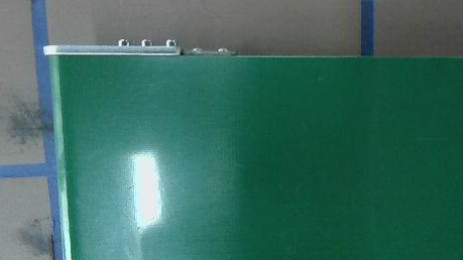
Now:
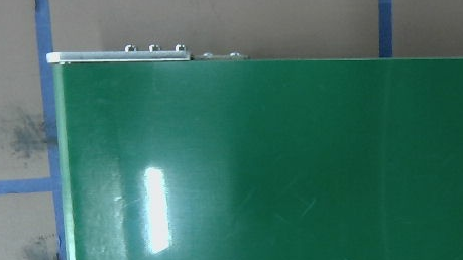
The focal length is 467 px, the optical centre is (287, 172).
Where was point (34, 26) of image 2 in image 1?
[30, 17]
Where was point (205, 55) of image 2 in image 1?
[194, 50]
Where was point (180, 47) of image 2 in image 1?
[170, 42]
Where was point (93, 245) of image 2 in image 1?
[88, 228]
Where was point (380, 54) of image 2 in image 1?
[362, 51]
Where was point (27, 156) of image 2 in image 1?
[23, 142]
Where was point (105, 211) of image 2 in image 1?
[100, 196]
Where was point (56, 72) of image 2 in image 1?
[53, 63]
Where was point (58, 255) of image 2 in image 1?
[51, 237]
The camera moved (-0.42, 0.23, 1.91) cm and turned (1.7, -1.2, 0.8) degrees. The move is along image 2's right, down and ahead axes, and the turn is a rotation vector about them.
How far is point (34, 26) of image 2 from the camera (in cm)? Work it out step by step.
Match in image 1: (30, 17)
Lens distortion: small
With the camera's turn undone = (30, 17) rotated by (-1.7, 1.2, -0.8) degrees = (43, 37)
Parallax in y = 37 - 26 = 11 px
Pixels from centre = 37 - 172 = -135 px
Depth = (focal length * move down - pixels from centre * move ahead) / parallax = (467 * 0.23 - (-135) * 1.91) / 11 = (107.41 - (-257.85)) / 11 = 365.26 / 11 = 33.2 cm
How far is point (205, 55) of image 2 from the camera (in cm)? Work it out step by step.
Match in image 1: (194, 50)
Lens distortion: small
With the camera's turn undone = (194, 50) rotated by (-1.7, 1.2, -0.8) degrees = (203, 66)
Parallax in y = 66 - 55 = 11 px
Pixels from centre = 66 - 172 = -106 px
Depth = (focal length * move down - pixels from centre * move ahead) / parallax = (467 * 0.23 - (-106) * 1.91) / 11 = (107.41 - (-202.46)) / 11 = 309.87 / 11 = 28.2 cm
